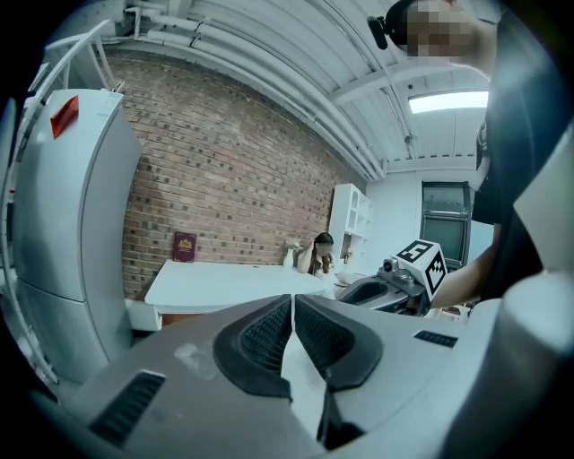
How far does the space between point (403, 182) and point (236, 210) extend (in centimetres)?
303.9

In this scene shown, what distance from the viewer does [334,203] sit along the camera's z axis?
6.076 feet

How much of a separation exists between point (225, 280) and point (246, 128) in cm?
130.1

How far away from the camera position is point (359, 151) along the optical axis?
1.824m

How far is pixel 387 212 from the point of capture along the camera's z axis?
2311mm

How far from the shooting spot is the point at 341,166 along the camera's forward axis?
6.749ft

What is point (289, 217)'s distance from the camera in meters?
1.484

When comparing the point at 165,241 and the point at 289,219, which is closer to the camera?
the point at 165,241

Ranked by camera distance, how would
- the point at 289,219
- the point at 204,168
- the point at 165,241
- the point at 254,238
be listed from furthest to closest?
the point at 289,219
the point at 254,238
the point at 204,168
the point at 165,241

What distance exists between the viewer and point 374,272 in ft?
7.324

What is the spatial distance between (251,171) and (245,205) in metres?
0.322

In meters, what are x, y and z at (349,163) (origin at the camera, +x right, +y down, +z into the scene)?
(1.098, -1.208, 2.225)

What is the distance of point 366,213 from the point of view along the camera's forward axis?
212.3 centimetres

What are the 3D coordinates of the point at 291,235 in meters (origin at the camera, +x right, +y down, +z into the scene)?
(0.020, 0.066, 1.524)

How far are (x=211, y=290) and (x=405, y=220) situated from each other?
299.5 centimetres

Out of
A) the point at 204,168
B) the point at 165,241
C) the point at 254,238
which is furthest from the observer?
the point at 254,238

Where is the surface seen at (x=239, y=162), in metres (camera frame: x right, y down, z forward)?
(-0.434, -0.590, 1.088)

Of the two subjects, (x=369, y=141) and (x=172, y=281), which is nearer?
(x=172, y=281)

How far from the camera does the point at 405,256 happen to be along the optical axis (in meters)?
0.190

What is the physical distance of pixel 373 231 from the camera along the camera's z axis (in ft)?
7.968

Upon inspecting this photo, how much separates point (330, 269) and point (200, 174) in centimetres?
155.0

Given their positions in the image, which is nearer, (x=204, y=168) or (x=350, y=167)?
(x=204, y=168)

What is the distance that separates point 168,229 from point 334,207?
186.7 centimetres
